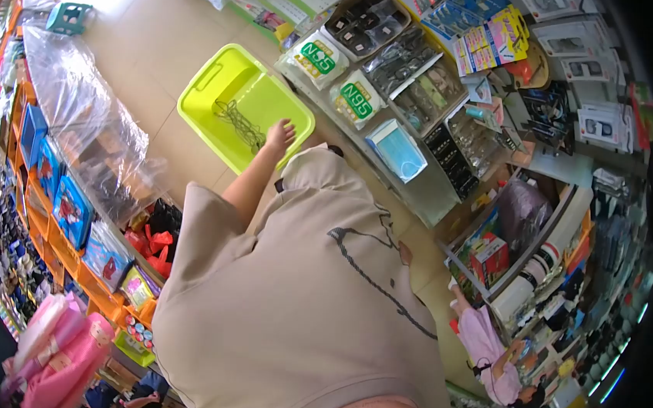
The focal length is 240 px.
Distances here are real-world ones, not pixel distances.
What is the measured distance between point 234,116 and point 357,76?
0.715 meters

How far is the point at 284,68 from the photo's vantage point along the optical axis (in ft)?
2.090

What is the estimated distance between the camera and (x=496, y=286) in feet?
3.409

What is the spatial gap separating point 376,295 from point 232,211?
29.0 cm

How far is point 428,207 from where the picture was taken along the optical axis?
814 mm

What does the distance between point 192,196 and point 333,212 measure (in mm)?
234

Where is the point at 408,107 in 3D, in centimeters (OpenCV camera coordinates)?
(26.7, -30.3, 67.8)

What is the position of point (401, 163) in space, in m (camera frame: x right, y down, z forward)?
(0.235, -0.123, 0.704)

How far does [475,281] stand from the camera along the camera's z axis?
129.2 centimetres

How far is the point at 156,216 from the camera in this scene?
1301 millimetres

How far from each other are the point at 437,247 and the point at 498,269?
58.5 centimetres

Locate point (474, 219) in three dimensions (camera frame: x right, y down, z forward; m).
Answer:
(1.190, 0.134, 1.635)

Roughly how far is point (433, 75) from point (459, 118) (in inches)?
6.54

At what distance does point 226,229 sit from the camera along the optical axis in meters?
0.383

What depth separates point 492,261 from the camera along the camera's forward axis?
55.54 inches

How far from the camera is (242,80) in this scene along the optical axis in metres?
0.979

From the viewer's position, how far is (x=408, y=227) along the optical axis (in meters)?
1.765

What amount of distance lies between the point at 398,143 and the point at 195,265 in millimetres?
642
